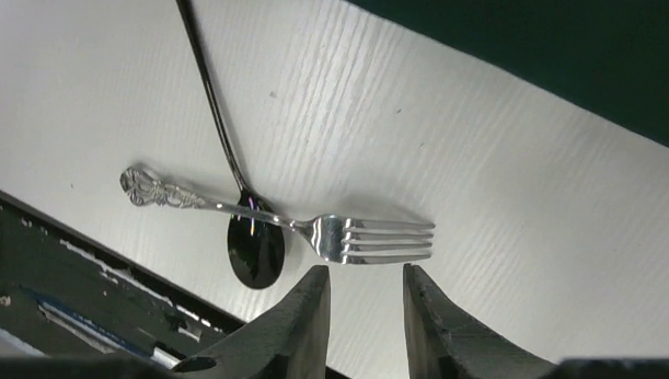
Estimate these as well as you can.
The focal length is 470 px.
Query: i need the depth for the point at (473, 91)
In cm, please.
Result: It's about 22.5 cm away.
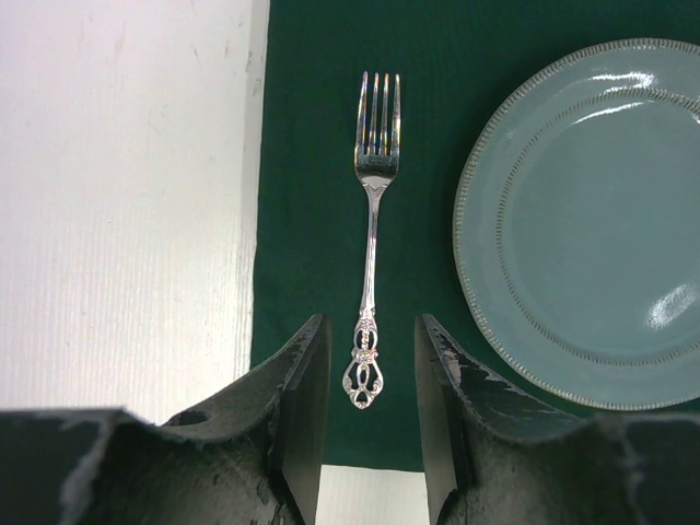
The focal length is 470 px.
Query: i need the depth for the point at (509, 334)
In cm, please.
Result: It's about 28.4 cm away.
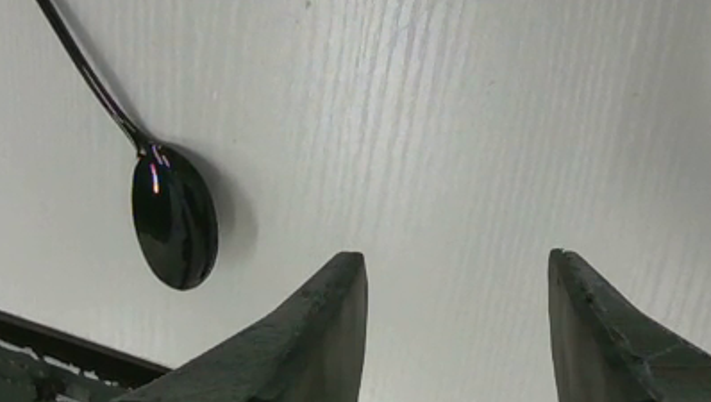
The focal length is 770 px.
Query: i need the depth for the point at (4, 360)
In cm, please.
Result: It's about 37.3 cm away.
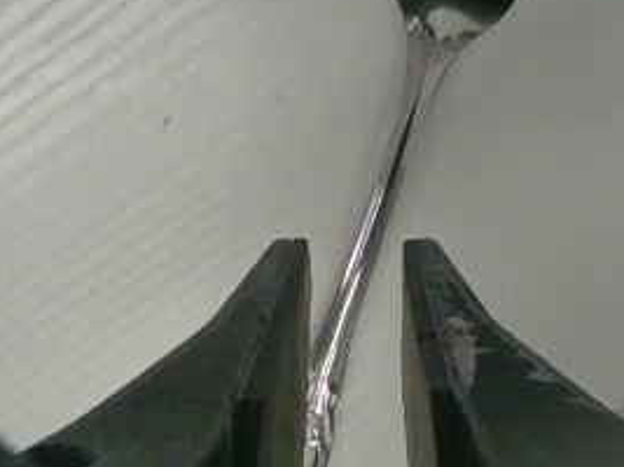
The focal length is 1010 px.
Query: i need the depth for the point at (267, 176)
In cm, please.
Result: It's about 20.4 cm away.
